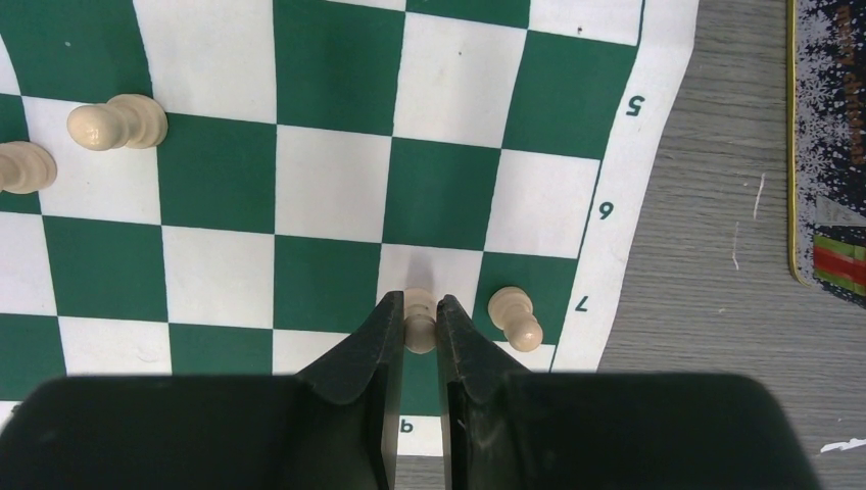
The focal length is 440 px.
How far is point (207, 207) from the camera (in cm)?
14.7
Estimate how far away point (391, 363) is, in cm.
9.5
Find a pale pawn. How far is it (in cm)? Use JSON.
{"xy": [128, 121], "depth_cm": 12.1}
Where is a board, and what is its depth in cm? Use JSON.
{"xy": [410, 145], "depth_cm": 14.6}
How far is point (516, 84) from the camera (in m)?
0.141
